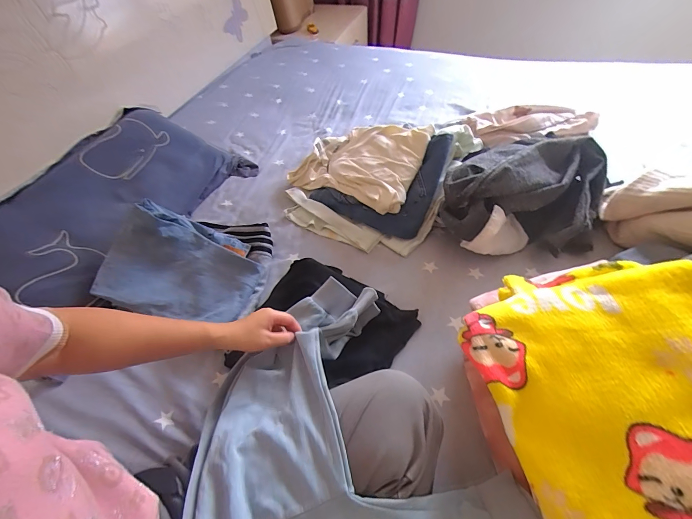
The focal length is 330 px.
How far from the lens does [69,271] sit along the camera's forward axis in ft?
2.18

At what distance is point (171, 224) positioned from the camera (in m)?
0.68

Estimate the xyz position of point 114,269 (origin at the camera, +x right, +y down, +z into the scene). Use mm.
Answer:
(-468, 21, 659)

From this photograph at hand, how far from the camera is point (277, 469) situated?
0.38 metres

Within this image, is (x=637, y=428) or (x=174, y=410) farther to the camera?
(x=174, y=410)

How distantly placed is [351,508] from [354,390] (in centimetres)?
12.7

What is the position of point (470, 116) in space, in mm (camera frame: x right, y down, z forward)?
(365, -419, 954)

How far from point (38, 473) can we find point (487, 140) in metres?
1.03

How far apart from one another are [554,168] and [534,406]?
494 millimetres

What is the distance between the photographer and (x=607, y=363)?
1.219 feet

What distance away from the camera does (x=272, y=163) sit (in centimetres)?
94.8

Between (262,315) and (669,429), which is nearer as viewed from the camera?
(669,429)

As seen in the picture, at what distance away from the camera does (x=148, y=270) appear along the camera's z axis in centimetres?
66.8

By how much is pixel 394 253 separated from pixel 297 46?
118.7 centimetres

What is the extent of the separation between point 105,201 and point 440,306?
80.5 centimetres

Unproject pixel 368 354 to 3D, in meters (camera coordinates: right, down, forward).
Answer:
(0.039, 0.163, 0.562)

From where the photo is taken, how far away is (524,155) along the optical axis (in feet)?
2.12

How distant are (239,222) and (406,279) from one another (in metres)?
0.43

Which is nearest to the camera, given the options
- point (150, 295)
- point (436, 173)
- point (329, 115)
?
point (150, 295)

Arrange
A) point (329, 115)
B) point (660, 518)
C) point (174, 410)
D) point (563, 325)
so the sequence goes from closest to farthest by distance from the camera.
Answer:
1. point (660, 518)
2. point (563, 325)
3. point (174, 410)
4. point (329, 115)

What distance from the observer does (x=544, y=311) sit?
0.42 meters

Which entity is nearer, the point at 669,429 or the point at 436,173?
the point at 669,429

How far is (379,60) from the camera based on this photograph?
129.0cm
